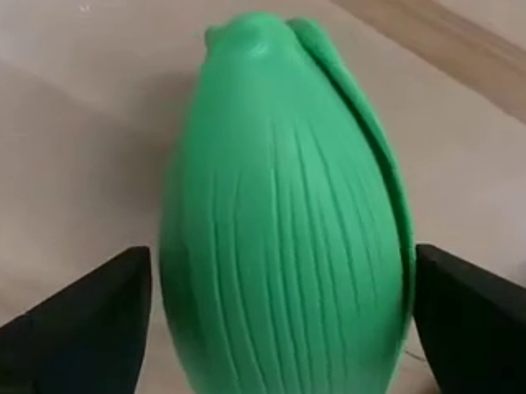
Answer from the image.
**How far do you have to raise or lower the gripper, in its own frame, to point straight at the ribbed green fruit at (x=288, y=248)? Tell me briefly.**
Offset is 15 millimeters up.

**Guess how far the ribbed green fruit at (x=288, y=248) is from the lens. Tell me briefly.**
I'd say 86 millimeters.

